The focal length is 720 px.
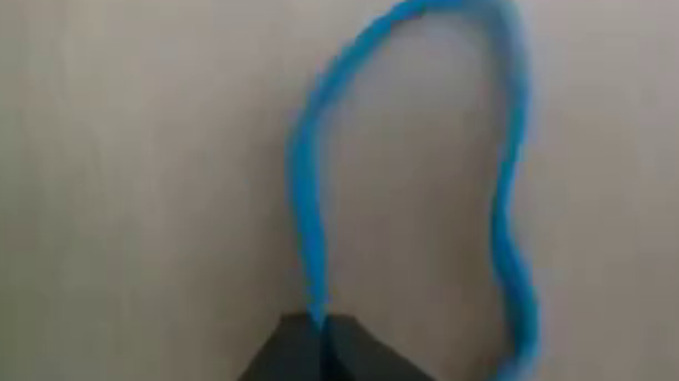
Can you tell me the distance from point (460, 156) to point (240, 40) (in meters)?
0.036

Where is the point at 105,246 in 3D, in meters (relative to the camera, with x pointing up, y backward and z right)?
(-0.009, -0.109, -0.037)

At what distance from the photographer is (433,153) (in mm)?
107

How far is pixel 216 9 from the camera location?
108mm

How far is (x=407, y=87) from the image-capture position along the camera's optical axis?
0.107 m

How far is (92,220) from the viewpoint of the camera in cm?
10.9

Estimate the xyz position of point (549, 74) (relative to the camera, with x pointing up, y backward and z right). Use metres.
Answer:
(0.016, -0.106, 0.029)

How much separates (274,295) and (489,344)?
0.032 metres

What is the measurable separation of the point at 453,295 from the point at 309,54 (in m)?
0.041

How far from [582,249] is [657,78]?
2.6 centimetres

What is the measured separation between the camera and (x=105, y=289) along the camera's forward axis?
109mm

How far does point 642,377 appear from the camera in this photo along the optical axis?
10.7 cm

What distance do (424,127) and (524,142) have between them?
0.014 meters

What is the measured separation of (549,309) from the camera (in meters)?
0.107

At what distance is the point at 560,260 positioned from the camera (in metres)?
0.107

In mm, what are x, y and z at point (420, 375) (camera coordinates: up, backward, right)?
(-22, -85, 9)

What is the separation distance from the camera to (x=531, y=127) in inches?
4.20

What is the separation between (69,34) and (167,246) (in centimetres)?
3.6
